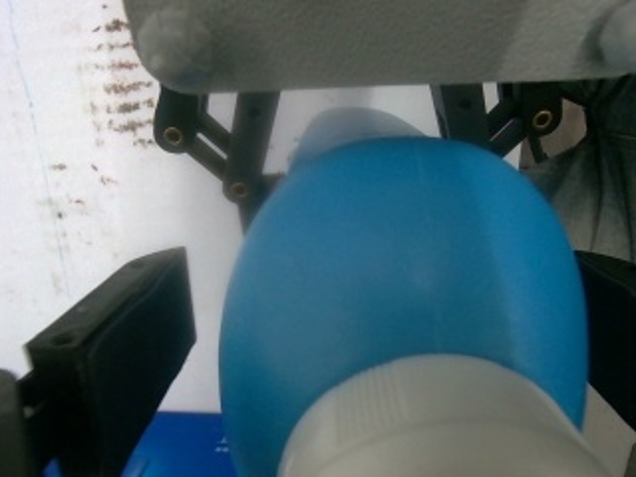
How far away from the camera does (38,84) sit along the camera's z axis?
26.3 centimetres

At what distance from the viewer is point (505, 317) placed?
0.061 meters

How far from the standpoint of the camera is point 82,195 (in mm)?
282

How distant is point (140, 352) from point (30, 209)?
10.43 inches

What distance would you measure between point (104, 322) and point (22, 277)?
0.288 meters

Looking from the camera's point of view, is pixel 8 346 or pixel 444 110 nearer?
pixel 444 110

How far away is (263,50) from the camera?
0.231 feet

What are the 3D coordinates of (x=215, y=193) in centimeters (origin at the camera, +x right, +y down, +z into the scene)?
(-6.5, -2.8, 27.7)

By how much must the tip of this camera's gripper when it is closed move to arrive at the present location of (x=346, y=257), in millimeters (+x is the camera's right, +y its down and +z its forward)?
(-8, -4, -36)

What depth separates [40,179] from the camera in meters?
0.280

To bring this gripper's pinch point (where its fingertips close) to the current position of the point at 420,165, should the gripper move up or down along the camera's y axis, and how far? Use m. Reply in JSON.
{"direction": "up", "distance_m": 0.019}

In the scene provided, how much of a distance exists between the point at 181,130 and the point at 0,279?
0.271 m

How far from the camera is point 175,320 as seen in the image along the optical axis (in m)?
0.089

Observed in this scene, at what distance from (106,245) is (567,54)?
0.947ft

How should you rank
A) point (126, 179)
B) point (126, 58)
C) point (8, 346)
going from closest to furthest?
point (126, 58) < point (126, 179) < point (8, 346)

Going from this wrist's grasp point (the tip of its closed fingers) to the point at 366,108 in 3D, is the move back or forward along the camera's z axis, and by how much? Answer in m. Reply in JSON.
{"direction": "forward", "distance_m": 0.130}

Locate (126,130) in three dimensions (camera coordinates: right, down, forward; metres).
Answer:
(-0.117, -0.066, 0.268)

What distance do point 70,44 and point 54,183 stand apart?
3.37 inches

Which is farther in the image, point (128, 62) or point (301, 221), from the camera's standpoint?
point (128, 62)

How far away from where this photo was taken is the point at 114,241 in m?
0.290

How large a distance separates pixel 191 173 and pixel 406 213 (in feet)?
0.756

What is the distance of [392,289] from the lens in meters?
0.062

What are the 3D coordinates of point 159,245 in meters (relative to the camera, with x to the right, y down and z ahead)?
(-0.104, 0.005, 0.290)

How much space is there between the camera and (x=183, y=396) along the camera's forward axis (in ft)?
1.058

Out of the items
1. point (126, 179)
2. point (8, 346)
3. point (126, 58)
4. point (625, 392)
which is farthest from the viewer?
point (8, 346)

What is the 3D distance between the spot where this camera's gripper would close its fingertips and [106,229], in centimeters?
23.2
